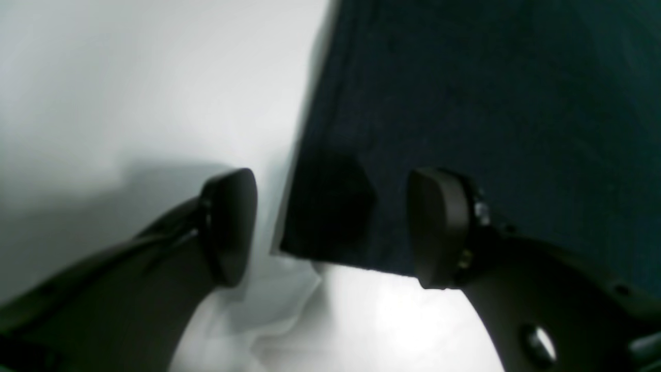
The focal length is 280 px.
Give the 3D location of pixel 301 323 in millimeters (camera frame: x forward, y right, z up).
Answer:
(127, -16, -61)

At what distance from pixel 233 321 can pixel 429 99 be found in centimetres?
15.9

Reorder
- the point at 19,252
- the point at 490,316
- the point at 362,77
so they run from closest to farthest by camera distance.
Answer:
the point at 490,316 → the point at 19,252 → the point at 362,77

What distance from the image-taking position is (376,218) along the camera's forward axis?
0.481 feet

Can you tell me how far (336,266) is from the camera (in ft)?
0.45

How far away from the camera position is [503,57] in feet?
0.62

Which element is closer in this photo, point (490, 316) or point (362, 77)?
point (490, 316)

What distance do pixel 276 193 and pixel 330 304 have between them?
0.06 metres

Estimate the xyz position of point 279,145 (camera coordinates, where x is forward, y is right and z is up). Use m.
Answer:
(0.138, -0.028, 0.021)

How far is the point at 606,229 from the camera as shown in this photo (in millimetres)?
186

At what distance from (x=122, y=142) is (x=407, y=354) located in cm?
16.3

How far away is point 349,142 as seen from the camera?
150 millimetres

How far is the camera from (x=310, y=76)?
14.8 centimetres

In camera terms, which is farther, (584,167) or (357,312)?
(584,167)

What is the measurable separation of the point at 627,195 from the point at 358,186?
19.7 cm

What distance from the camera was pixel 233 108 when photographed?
0.14 m

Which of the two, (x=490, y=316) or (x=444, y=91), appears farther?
(x=444, y=91)

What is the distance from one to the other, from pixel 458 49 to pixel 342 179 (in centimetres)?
11.8

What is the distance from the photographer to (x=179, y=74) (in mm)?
132

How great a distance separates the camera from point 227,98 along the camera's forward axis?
0.446ft

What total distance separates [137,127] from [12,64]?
0.06 m

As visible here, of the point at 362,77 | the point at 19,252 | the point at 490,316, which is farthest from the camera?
the point at 362,77

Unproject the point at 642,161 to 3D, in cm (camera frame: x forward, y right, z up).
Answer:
(19.9, 22.2, 2.0)
